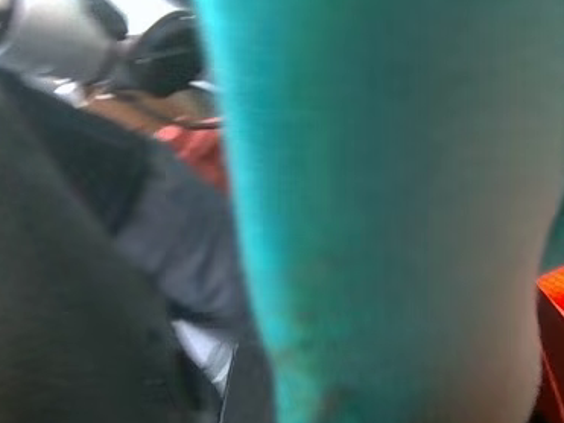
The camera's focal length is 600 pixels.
Figure out whether the surface at 427,38 or the surface at 210,286 is nearer the camera. the surface at 427,38
Tell me how far into the scene the surface at 522,2 sits, measured from the camera. (in meters) about 0.051 metres
Is the surface at 332,82 less than 0.03 metres away from where the picture was taken? no
